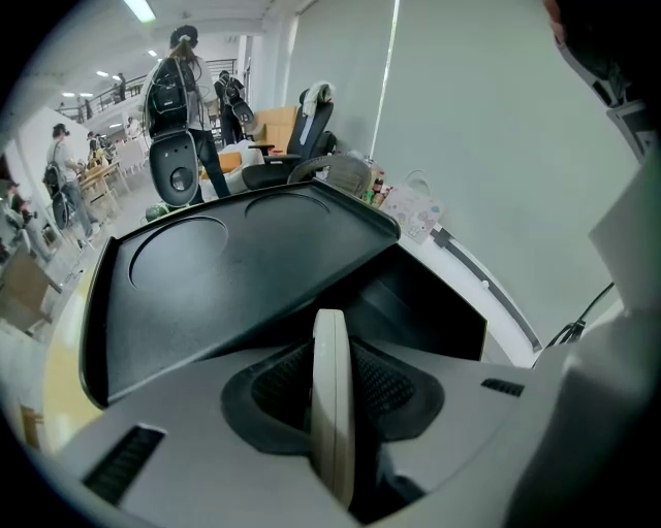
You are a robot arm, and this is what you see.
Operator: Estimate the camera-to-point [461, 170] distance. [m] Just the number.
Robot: 0.640
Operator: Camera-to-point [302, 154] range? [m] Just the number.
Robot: 1.111
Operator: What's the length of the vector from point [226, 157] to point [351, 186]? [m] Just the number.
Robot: 1.937
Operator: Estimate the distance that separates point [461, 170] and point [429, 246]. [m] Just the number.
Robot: 0.492
